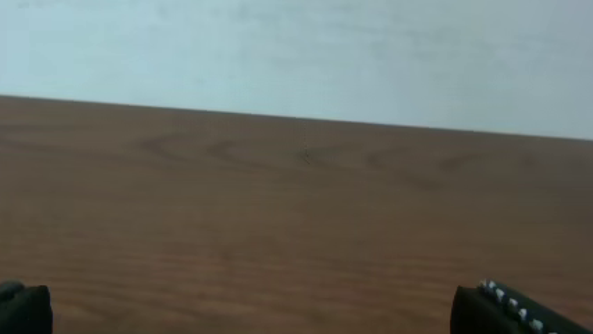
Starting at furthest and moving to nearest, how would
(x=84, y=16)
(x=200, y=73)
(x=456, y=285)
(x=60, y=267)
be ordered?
(x=200, y=73)
(x=84, y=16)
(x=456, y=285)
(x=60, y=267)

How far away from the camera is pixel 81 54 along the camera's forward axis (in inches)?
21.51

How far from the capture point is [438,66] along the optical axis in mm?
650

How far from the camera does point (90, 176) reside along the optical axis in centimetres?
46.4

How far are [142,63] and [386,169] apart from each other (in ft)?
1.129

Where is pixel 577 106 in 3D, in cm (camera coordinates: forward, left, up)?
(73.9, -43.5, 9.5)

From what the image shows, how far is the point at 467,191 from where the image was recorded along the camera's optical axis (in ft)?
1.919

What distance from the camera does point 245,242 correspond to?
1.416ft

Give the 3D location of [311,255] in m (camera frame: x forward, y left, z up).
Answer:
(0.436, -0.013, -0.083)

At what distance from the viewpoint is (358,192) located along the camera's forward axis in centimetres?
53.5

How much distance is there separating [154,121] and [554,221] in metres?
0.506

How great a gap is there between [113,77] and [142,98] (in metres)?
0.046

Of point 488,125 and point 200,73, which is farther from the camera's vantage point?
point 488,125

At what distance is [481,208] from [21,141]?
54.3 centimetres

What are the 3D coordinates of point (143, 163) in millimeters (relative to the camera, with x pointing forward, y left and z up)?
(500, 174, 4)

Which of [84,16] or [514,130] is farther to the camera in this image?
[514,130]

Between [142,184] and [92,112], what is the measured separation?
16.8cm

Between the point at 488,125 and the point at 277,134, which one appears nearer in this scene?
the point at 277,134

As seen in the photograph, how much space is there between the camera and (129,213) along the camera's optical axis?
0.431m

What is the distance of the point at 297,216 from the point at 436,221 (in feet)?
0.524

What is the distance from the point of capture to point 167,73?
58.0cm

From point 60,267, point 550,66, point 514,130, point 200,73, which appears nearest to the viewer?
point 60,267

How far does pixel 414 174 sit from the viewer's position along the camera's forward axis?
0.592m
